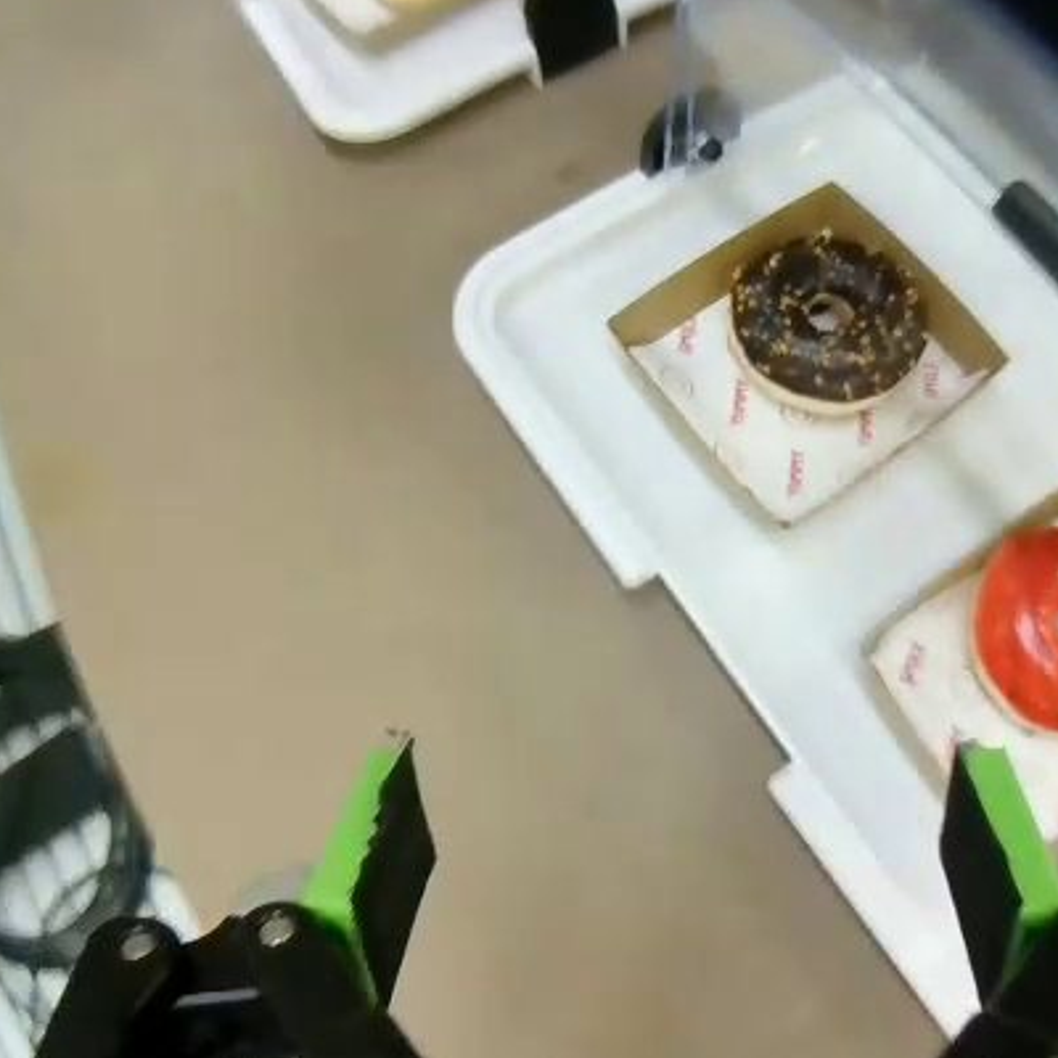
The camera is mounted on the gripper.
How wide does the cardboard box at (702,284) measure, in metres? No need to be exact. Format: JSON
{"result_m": 0.14}
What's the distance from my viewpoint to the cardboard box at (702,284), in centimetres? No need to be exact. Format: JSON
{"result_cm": 45}
